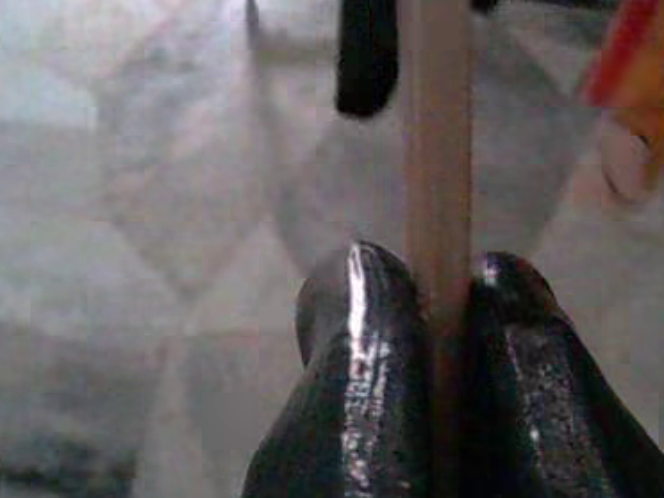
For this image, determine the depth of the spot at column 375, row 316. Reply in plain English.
The spot at column 375, row 316 appears at a camera distance of 0.075 m.
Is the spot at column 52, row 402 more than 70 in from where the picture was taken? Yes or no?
No.
